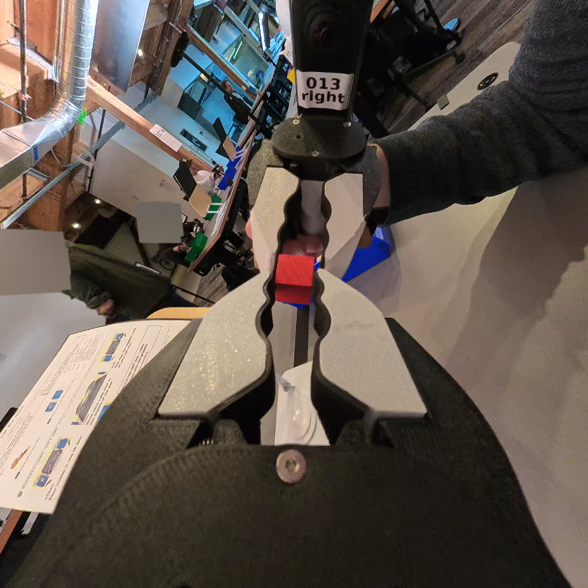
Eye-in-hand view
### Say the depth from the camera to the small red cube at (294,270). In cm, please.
13.4 centimetres.

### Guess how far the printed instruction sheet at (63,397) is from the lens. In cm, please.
42.2 centimetres.

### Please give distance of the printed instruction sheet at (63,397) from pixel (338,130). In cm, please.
57.4 centimetres.

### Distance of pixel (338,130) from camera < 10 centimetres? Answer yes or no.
No.

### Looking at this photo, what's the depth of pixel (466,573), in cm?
3.7 centimetres.

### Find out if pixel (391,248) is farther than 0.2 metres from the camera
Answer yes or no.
Yes.

